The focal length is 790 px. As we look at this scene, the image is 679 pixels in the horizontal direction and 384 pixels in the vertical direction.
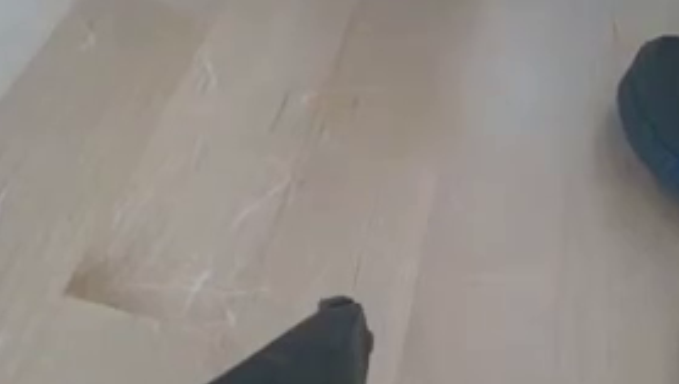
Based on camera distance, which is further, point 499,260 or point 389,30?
point 389,30

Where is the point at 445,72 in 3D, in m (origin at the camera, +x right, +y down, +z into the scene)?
(0.043, -0.048, 0.316)

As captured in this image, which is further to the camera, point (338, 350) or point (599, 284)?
point (599, 284)

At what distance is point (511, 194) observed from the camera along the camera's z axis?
279mm

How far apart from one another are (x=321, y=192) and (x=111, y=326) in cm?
7.8

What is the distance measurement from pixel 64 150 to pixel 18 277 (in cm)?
4.8

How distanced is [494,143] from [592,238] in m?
0.052

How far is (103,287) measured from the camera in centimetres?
23.5

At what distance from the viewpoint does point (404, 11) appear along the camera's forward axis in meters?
0.337

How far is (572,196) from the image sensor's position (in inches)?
11.10

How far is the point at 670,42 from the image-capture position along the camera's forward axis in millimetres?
305

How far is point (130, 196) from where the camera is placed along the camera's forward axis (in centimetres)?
25.7

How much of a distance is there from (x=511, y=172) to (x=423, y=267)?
0.188ft

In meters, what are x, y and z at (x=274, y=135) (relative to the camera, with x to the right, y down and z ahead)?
(-0.021, -0.019, 0.281)

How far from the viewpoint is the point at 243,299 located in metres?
0.238

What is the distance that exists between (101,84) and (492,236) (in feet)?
0.468

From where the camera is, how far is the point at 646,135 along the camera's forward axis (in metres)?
0.280

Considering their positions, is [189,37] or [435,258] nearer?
[435,258]

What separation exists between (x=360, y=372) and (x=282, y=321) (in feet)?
0.449

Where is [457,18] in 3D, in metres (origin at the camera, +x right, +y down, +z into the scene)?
(0.052, -0.074, 0.339)

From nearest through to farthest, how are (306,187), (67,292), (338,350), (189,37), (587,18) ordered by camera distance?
(338,350)
(67,292)
(306,187)
(189,37)
(587,18)

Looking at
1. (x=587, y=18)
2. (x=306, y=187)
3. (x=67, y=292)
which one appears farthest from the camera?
(x=587, y=18)

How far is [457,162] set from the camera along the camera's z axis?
0.285 meters
